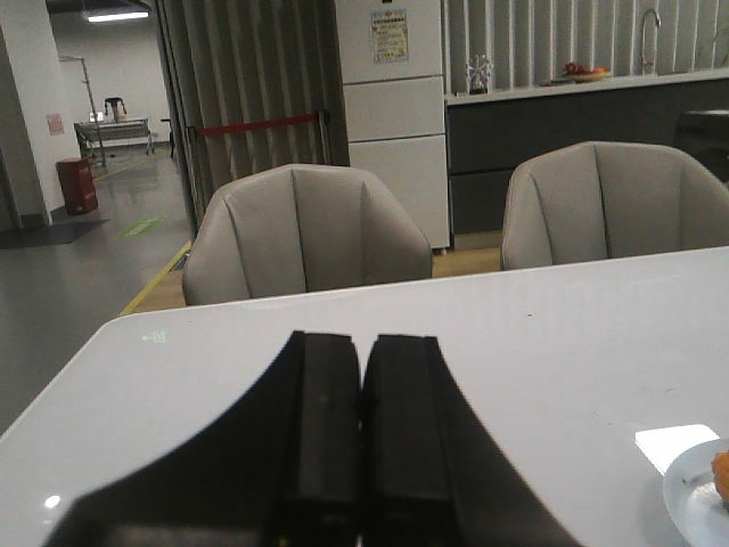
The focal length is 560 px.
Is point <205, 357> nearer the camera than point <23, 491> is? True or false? false
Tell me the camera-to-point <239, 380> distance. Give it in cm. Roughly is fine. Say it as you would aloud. sixty-five centimetres
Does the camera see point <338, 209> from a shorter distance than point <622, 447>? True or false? false
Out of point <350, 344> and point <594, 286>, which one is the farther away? point <594, 286>
